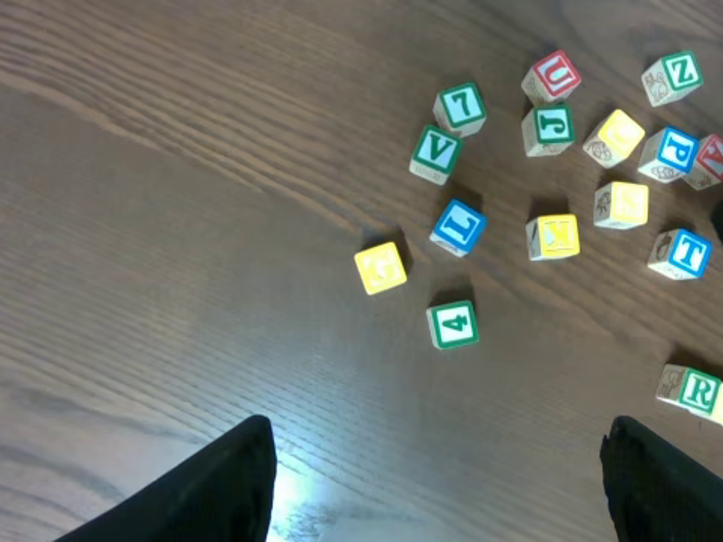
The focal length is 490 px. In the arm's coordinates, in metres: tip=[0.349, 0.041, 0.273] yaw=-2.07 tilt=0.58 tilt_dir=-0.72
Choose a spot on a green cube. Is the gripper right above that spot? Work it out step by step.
Green cube: at (454, 330)
Where the gripper would land: (380, 356)
Offset right in the image ~ 0.052 m
Offset up in the image ~ 0.020 m
Image right, in the arm's axes = (cos(yaw), sin(yaw)) = (cos(-2.07), sin(-2.07)) = (-0.479, -0.878)
Image up, in the arm's axes = (-sin(yaw), cos(yaw)) = (0.878, -0.479)
Move = offset right * image right + offset up * image up = 0.052 * (-0.479, -0.878) + 0.020 * (0.878, -0.479) = (-0.007, -0.055) m
Goal = tip + move = (0.349, 0.041) + (-0.007, -0.055) = (0.342, -0.014) m
Length of the move = sqrt((-0.007)**2 + (-0.055)**2) = 0.055 m
Lined up (within 0.02 m)? 0.055 >= 0.02, so no
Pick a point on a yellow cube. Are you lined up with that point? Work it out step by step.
Yellow cube: at (377, 261)
Where the gripper would land: (380, 356)
Offset right in the image ~ -0.004 m
Offset up in the image ~ 0.068 m
Image right, in the arm's axes = (cos(yaw), sin(yaw)) = (cos(-2.07), sin(-2.07)) = (-0.479, -0.878)
Image up, in the arm's axes = (-sin(yaw), cos(yaw)) = (0.878, -0.479)
Move = offset right * image right + offset up * image up = -0.004 * (-0.479, -0.878) + 0.068 * (0.878, -0.479) = (0.062, -0.029) m
Goal = tip + move = (0.349, 0.041) + (0.062, -0.029) = (0.411, 0.012) m
Length of the move = sqrt(0.062**2 + (-0.029)**2) = 0.068 m
Lined up (within 0.02 m)? 0.068 >= 0.02, so no
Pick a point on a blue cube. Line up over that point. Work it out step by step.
Blue cube: at (460, 226)
Where the gripper would land: (380, 356)
Offset right in the image ~ 0.055 m
Offset up in the image ~ 0.096 m
Image right, in the arm's axes = (cos(yaw), sin(yaw)) = (cos(-2.07), sin(-2.07)) = (-0.479, -0.878)
Image up, in the arm's axes = (-sin(yaw), cos(yaw)) = (0.878, -0.479)
Move = offset right * image right + offset up * image up = 0.055 * (-0.479, -0.878) + 0.096 * (0.878, -0.479) = (0.058, -0.094) m
Goal = tip + move = (0.349, 0.041) + (0.058, -0.094) = (0.407, -0.053) m
Length of the move = sqrt(0.058**2 + (-0.094)**2) = 0.110 m
Lined up to begin with (within 0.02 m)? 0.110 >= 0.02, so no
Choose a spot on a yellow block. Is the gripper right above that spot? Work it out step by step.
Yellow block: at (621, 133)
Where the gripper would land: (380, 356)
Offset right in the image ~ 0.181 m
Offset up in the image ~ 0.174 m
Image right, in the arm's axes = (cos(yaw), sin(yaw)) = (cos(-2.07), sin(-2.07)) = (-0.479, -0.878)
Image up, in the arm's axes = (-sin(yaw), cos(yaw)) = (0.878, -0.479)
Move = offset right * image right + offset up * image up = 0.181 * (-0.479, -0.878) + 0.174 * (0.878, -0.479) = (0.066, -0.242) m
Goal = tip + move = (0.349, 0.041) + (0.066, -0.242) = (0.415, -0.201) m
Length of the move = sqrt(0.066**2 + (-0.242)**2) = 0.251 m
Lined up (within 0.02 m)? 0.251 >= 0.02, so no
